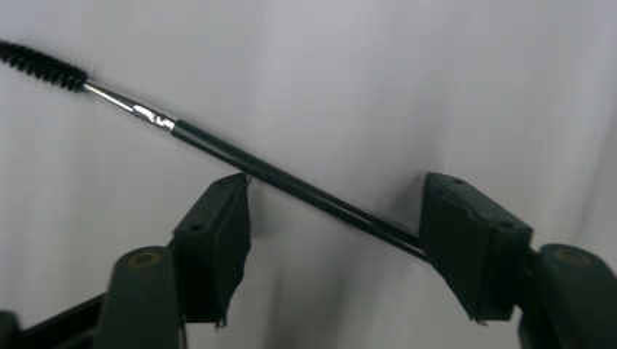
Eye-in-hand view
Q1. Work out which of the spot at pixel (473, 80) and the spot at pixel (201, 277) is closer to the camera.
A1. spot at pixel (201, 277)

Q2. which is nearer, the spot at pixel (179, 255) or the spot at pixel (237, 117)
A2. spot at pixel (179, 255)

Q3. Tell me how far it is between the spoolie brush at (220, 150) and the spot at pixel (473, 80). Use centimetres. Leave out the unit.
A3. 8.3

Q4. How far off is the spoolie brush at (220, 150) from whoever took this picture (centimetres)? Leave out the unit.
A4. 10.1

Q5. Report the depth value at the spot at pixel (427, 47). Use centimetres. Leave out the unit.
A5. 9.8

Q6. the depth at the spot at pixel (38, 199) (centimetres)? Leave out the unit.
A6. 10.5

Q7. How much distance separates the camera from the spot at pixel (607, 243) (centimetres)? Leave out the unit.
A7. 10.7

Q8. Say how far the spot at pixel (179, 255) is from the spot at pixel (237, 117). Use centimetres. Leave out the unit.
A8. 5.2

